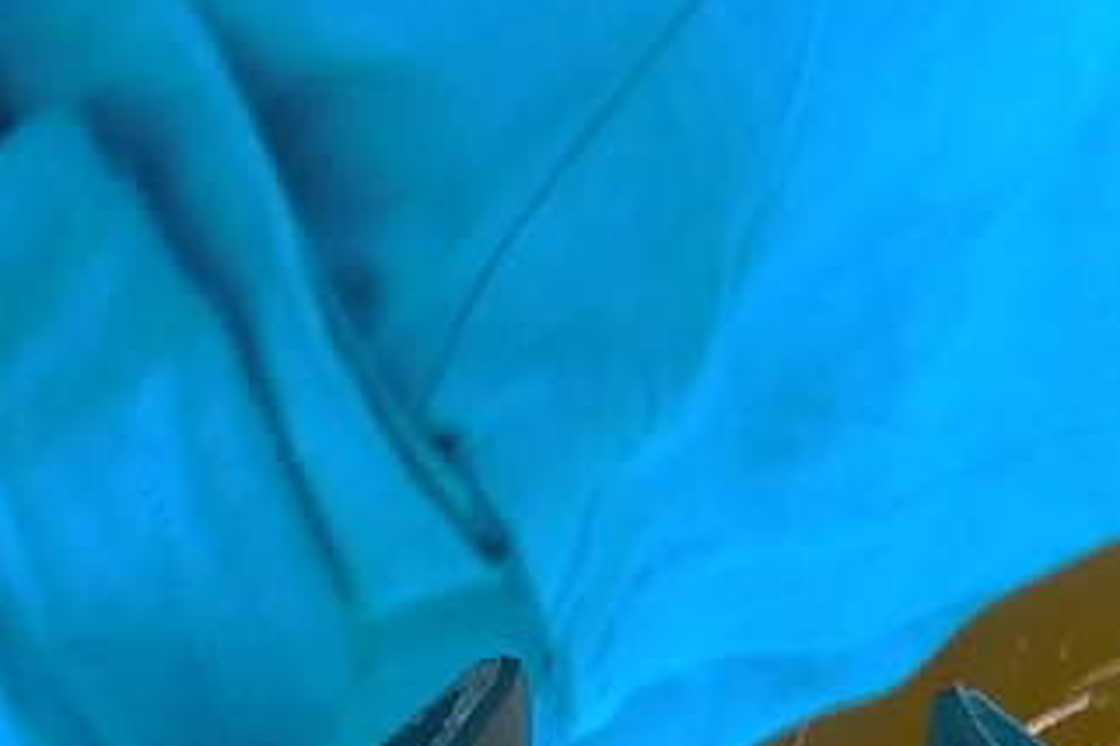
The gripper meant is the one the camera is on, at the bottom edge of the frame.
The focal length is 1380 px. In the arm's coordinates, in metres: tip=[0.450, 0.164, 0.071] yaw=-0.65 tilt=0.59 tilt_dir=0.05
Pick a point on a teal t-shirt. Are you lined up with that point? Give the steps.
Teal t-shirt: pixel (1006, 138)
Where the gripper would land: (597, 567)
Error right in the picture ≈ 0.065 m
Error up in the picture ≈ 0.047 m
Picture right, in the arm's axes = (cos(yaw), sin(yaw)) = (cos(-0.65), sin(-0.65)) = (0.796, -0.605)
Picture up, in the arm's axes = (-sin(yaw), cos(yaw)) = (0.605, 0.796)
Move = error right * picture right + error up * picture up = 0.065 * (0.796, -0.605) + 0.047 * (0.605, 0.796) = (0.080, -0.002) m
Goal = tip + move = (0.450, 0.164) + (0.080, -0.002) = (0.530, 0.162) m
Length of the move = sqrt(0.080^2 + (-0.002)^2) = 0.080 m
Lined up (within 0.02 m)? 0.080 >= 0.02, so no
